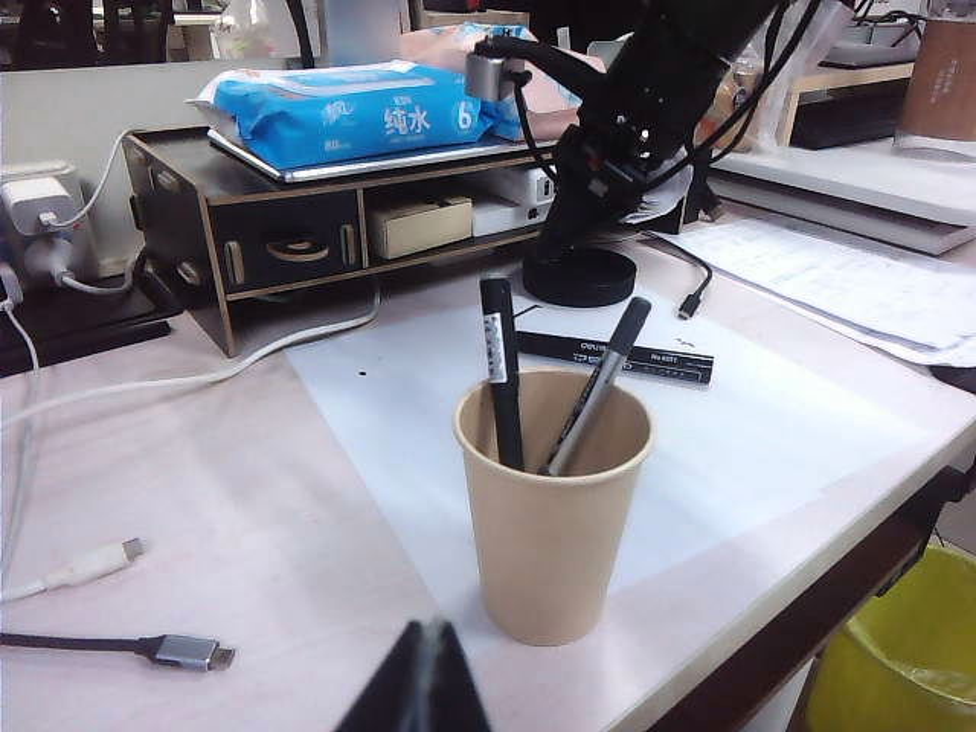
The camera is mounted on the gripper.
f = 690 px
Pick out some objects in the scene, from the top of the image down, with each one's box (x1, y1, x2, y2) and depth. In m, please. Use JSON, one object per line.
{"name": "blue wet wipes package", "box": [209, 61, 488, 169], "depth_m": 0.457}
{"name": "white power adapter", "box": [0, 177, 76, 236], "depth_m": 0.504}
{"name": "small cardboard box", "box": [368, 195, 473, 259], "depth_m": 0.525}
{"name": "white paper sheet", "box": [662, 218, 976, 349], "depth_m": 0.590}
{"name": "black USB cable", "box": [644, 230, 714, 320], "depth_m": 0.557}
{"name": "white power adapter", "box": [0, 261, 23, 310], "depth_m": 0.531}
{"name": "white USB cable", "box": [0, 262, 40, 576], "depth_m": 0.533}
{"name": "black marker pen", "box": [480, 278, 525, 470], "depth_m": 0.266}
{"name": "white paper sheet", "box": [288, 279, 920, 650], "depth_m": 0.393}
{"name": "black marker pen", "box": [540, 297, 651, 476], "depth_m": 0.271}
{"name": "beige paper cup", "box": [454, 369, 653, 645], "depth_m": 0.242}
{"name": "white USB cable", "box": [0, 538, 145, 604], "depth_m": 0.302}
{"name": "yellow trash bin", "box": [807, 546, 976, 732], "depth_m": 0.916}
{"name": "black USB cable", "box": [0, 633, 235, 671], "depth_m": 0.265}

